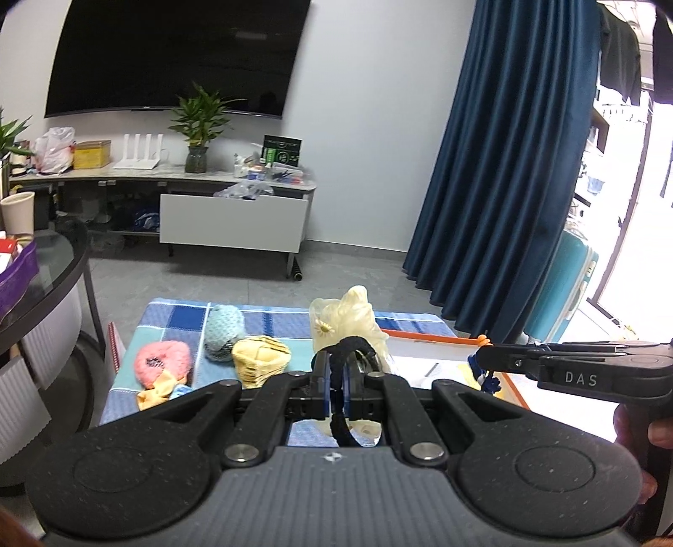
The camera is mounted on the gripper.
Question: Which has the lower depth value, the surface at (605, 280) or the surface at (521, 327)?
Answer: The surface at (521, 327).

Question: Which is nearer to us in this shot, the surface at (209, 238) or the surface at (580, 333)?
Answer: The surface at (209, 238).

Question: Depth reading at the surface at (215, 80)?
Answer: 120 cm.

Question: Checking: how far is the surface at (155, 78) from my camera right now?
Answer: 110 cm.

